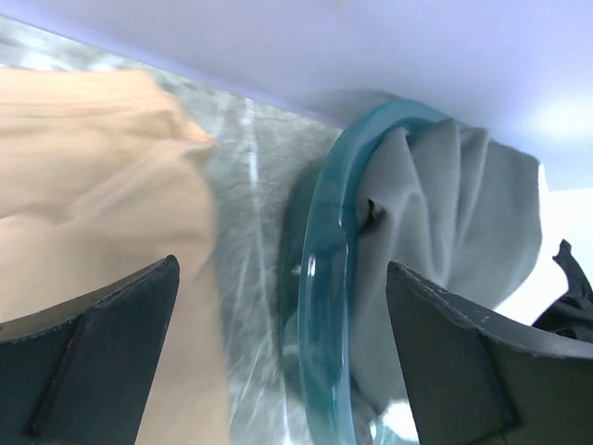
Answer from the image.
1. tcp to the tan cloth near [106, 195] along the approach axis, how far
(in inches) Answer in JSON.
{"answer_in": 1.8}
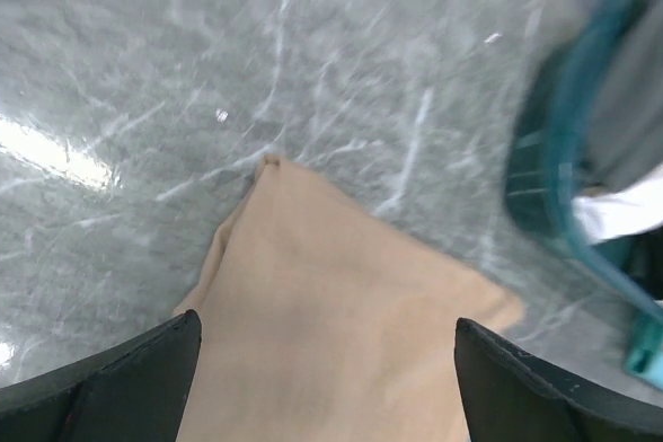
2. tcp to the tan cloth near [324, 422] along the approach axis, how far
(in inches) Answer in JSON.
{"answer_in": 1.5}
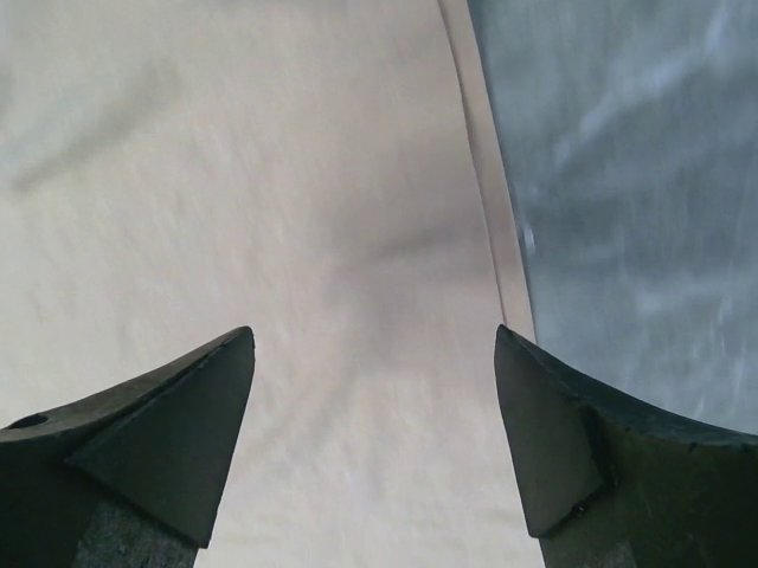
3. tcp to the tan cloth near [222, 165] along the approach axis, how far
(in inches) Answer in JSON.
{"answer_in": 2.5}
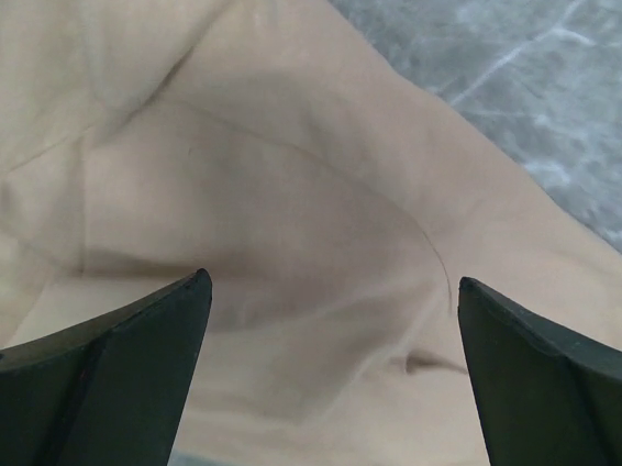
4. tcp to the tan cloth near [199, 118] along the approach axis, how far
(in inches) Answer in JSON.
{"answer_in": 2.7}
